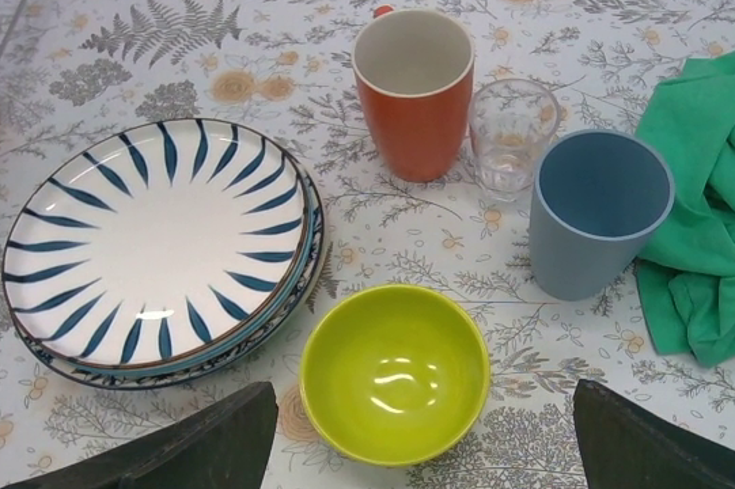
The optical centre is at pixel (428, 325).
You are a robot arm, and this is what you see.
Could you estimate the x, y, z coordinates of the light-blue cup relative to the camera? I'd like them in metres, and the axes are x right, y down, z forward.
(0.114, -0.088, 0.344)
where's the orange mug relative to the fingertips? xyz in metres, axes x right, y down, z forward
(-0.008, -0.214, 0.233)
